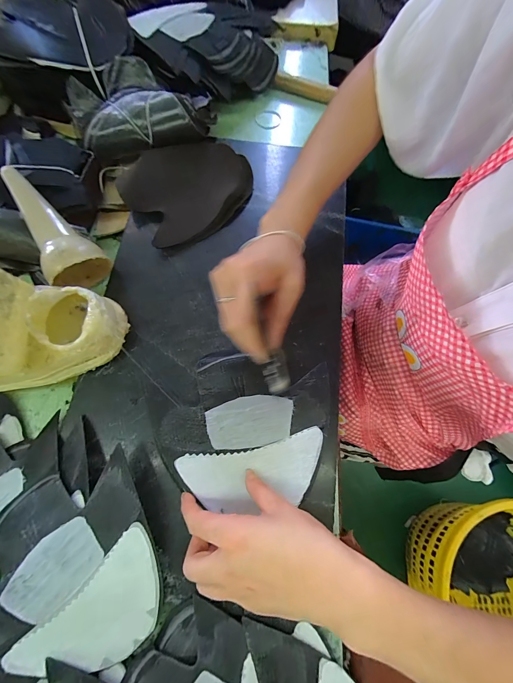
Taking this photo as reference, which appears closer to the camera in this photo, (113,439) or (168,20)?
(113,439)

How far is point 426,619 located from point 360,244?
0.852 m

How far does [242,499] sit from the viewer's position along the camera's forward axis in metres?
0.272

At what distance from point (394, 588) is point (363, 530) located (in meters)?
0.935

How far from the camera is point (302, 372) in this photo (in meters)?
0.327

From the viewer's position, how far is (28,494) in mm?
270

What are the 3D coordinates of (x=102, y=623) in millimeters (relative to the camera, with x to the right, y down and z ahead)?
(-136, 251, 246)

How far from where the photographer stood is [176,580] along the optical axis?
10.18 inches

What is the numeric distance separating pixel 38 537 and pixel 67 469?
0.187 ft

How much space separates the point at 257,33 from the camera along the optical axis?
493 mm

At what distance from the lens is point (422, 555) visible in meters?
0.798

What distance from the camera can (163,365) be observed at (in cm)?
32.6

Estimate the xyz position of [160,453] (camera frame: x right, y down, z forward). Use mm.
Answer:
(-97, 115, 288)

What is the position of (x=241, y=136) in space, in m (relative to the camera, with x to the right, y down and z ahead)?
(-0.023, -0.345, 0.486)

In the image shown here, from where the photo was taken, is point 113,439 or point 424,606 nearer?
point 424,606

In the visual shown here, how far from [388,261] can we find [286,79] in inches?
14.38

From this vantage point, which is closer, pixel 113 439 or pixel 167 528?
pixel 167 528

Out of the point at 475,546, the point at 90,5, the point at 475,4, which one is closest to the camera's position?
the point at 475,4

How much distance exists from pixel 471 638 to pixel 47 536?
12.93 inches

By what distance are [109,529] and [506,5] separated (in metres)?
0.478

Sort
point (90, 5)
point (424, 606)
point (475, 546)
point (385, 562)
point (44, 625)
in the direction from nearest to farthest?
point (424, 606), point (44, 625), point (90, 5), point (475, 546), point (385, 562)

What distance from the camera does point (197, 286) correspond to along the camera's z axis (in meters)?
0.361

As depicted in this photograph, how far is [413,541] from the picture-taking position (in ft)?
2.860
